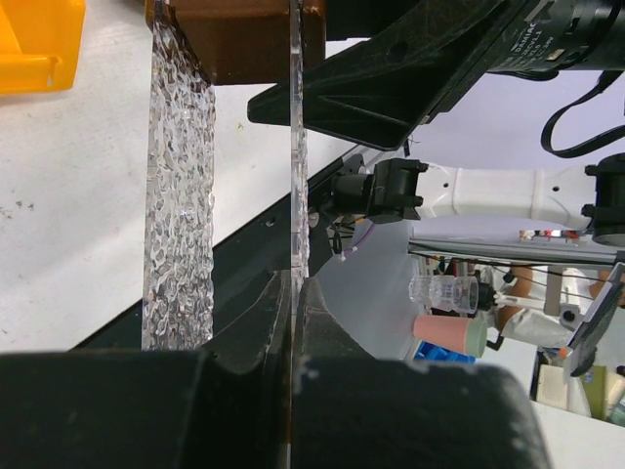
Could you estimate how far pixel (71, 139) is from the camera, in mm? A rough figure will do.

298 millimeters

Work out how far pixel (222, 55) is from pixel (43, 313). Use mm. A rough figure will do.

242 millimeters

Please report how much more distance separates the camera from pixel (279, 133) than from pixel (164, 83). Use mm. A rough figure will do.

343 millimeters

Which is more close to camera, pixel (222, 55) or pixel (419, 244)?

pixel (222, 55)

How far away does pixel (375, 338) sit from the point where this was shot, in mm? A rough figure will do.

788 millimeters

Tell me how far into the scene pixel (43, 313) sits, measured from the camera. Use mm. A rough figure will do.

291 millimeters

Length of the straight line joining pixel (164, 83) and pixel (375, 338), in mm? A rough figure will do.

713 millimeters

